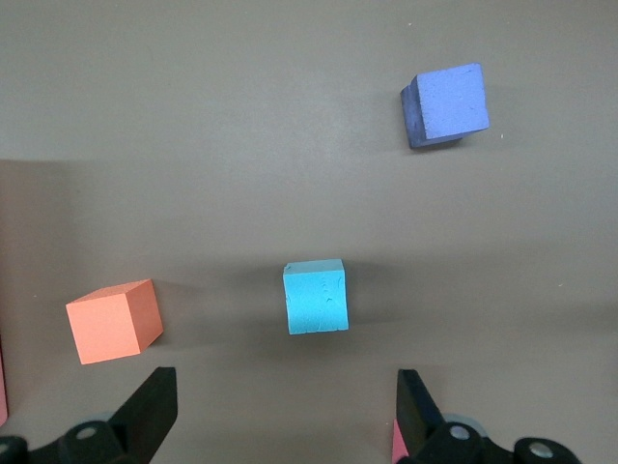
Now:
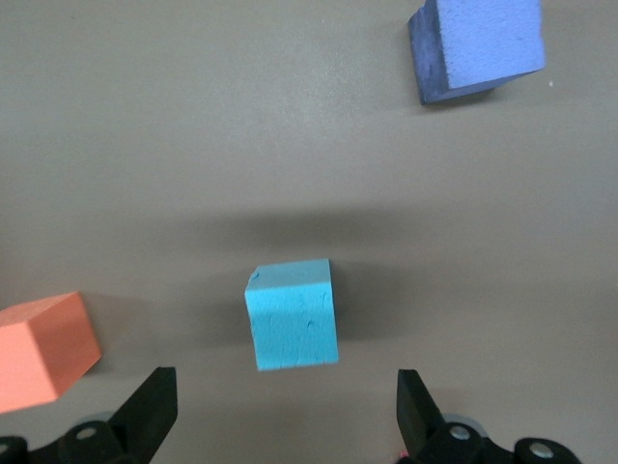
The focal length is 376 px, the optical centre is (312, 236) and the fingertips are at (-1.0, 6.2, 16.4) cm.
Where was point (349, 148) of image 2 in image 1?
[358, 177]
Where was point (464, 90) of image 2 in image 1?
[438, 140]
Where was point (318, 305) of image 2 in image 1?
[335, 286]
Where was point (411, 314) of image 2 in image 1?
[405, 303]
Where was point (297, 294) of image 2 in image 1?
[320, 277]
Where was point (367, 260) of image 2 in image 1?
[370, 260]
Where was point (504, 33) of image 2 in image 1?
[462, 105]
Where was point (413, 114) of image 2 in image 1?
[404, 155]
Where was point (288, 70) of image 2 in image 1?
[316, 122]
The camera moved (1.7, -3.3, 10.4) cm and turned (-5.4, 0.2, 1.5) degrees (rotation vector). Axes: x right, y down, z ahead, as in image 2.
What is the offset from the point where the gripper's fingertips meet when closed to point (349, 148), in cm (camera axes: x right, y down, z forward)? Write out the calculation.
In image 1: (358, 177)
Lens distortion: small
Corrected for the turn = (358, 177) rotated by (5.4, -0.2, -1.5) degrees = (356, 139)
Parallax in y = 139 − 148 = -9 px, too small to triangulate
Depth ≈ 28.7 cm
Right of the camera = (x − centre x) × depth / focal length = (349 − 312) × 28.7 / 376 = 2.8 cm
Down from the camera = (y − centre y) × depth / focal length = (148 − 236) × 28.7 / 376 = -6.7 cm
From the fingertips = (right, down, depth) − fingertips = (2.8, -6.7, 28.7) − (-1.0, 6.2, 16.4) = (3.8, -12.9, 12.3) cm
Is that point where the fingertips would close? no
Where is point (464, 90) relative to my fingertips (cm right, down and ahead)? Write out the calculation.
In image 1: (438, 140)
Lens distortion: small
Corrected for the turn = (438, 140) rotated by (5.4, -0.2, -1.5) degrees = (437, 98)
Parallax in x = 437 − 464 = -27 px
Pixels from centre = 437 − 312 = 125 px
Depth = (focal length × move right − pixels from centre × move ahead) / parallax = (376 × 1.7 − 125 × 10.4) / (-27) = (639.2 − 1300) / (-27) = -660.8 / (-27) = 24.5 cm
Right of the camera ≈ 10.1 cm
Down from the camera ≈ -9.6 cm
From the fingertips = (right, down, depth) − fingertips = (10.1, -9.6, 24.5) − (-1.0, 6.2, 16.4) = (11.1, -15.8, 8.1) cm
Is that point where the fingertips would close? no
